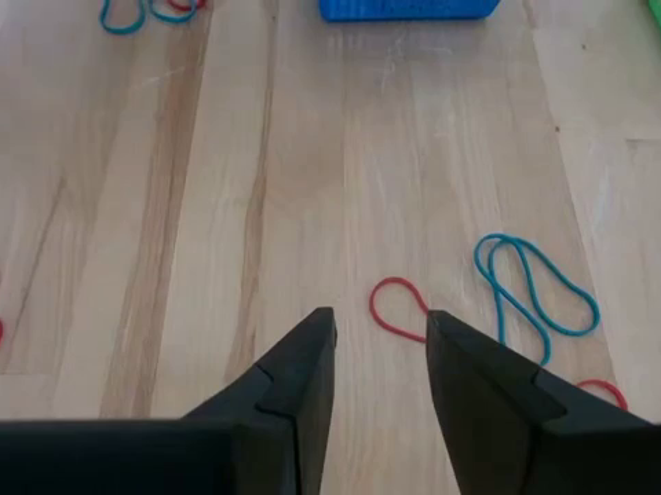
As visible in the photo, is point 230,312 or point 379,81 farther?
point 379,81

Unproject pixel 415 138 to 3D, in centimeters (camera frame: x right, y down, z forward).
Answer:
(5.4, -6.9, 28.3)

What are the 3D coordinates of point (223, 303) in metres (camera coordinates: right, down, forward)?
(-0.056, 0.029, 0.236)

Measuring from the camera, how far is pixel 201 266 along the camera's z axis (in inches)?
9.60

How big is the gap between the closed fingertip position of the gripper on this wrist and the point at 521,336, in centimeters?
15.5

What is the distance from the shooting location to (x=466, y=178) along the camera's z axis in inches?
10.71

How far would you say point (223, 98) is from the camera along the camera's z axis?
291 mm

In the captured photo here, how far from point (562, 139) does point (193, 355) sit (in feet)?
0.855

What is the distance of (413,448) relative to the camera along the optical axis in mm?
210

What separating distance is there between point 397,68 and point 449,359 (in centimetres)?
26.5

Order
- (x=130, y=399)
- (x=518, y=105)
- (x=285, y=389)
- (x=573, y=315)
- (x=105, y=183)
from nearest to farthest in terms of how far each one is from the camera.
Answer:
(x=285, y=389), (x=130, y=399), (x=573, y=315), (x=105, y=183), (x=518, y=105)

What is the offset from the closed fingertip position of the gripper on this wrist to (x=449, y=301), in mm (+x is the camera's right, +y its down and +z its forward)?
(51, 10, 131)

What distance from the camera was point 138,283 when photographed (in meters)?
0.239

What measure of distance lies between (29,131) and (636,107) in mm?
396

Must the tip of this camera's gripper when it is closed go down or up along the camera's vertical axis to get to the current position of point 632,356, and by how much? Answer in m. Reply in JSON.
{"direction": "down", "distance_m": 0.039}

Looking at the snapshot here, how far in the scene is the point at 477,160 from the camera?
0.912 ft

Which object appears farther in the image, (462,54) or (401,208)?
(462,54)

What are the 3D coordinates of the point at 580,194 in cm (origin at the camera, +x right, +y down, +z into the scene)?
(15.4, -3.3, 27.0)

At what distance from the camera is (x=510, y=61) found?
31.3cm

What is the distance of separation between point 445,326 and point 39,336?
0.217 metres

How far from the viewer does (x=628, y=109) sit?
299mm

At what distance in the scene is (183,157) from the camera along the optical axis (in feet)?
0.891

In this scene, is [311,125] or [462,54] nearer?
[311,125]

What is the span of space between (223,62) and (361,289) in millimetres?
183

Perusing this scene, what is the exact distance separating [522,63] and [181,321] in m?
0.284

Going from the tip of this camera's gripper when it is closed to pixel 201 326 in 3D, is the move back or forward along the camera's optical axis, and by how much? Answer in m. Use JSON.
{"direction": "forward", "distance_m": 0.122}

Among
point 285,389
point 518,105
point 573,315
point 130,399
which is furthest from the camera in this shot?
point 518,105
